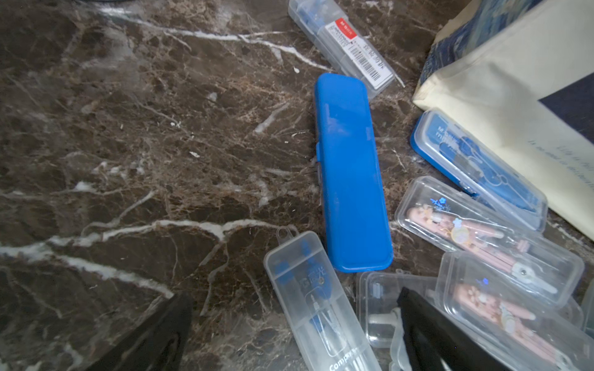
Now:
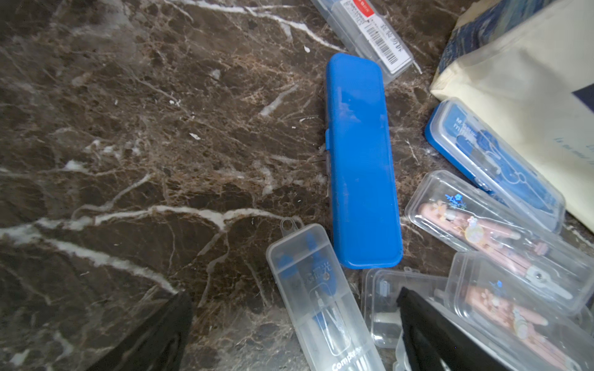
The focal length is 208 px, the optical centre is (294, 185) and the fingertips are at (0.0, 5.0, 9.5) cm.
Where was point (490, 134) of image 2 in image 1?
[471, 141]
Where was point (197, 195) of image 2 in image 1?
[197, 209]
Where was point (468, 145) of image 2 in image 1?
[450, 151]
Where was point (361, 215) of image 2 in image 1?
[351, 220]
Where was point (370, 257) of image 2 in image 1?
[362, 261]
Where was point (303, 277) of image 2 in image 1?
[298, 282]
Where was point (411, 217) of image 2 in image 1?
[400, 221]
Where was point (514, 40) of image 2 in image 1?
[484, 55]
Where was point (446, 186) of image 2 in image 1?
[432, 191]
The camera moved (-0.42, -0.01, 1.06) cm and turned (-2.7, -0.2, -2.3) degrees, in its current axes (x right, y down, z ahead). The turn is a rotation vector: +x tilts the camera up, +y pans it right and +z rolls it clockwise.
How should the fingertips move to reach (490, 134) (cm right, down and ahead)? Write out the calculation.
Same point in image 1: (471, 141)
Lens distortion: small
Without the rotation = (471, 141) rotated by (2.7, 0.2, 2.3) degrees = (476, 138)
Shift in x = 476 - 490 = -14 px
Pixels from centre = 476 - 294 = 182 px
Depth = (focal length * move right - pixels from centre * move ahead) / shift = (208 * (-0.42) - 182 * 1.06) / (-14) = (-87.36 - 192.92) / (-14) = -280.28 / (-14) = 20.0 cm
Right of the camera ≈ 18.8 cm
Down from the camera ≈ -4.5 cm
From the fingertips = (right, down, depth) - fingertips = (18.8, -4.5, 20.0) - (0.0, 5.0, 9.5) = (18.8, -9.5, 10.5) cm
Between the fingers? no
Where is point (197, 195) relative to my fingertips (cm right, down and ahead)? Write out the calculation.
Same point in image 1: (197, 209)
Lens distortion: small
Without the rotation = (197, 209) rotated by (2.7, 0.2, 2.3) degrees = (198, 195)
Shift in x = 198 - 197 = 1 px, too small to triangulate
Depth by eye ≈ 13.8 cm
Right of the camera = (x - centre x) * depth / focal length = (197 - 294) * 13.8 / 208 = -6.4 cm
Down from the camera = (y - centre y) * depth / focal length = (195 - 185) * 13.8 / 208 = 0.7 cm
From the fingertips = (right, down, depth) - fingertips = (-6.4, 0.7, 13.8) - (0.0, 5.0, 9.5) = (-6.4, -4.3, 4.3) cm
Between the fingers? no
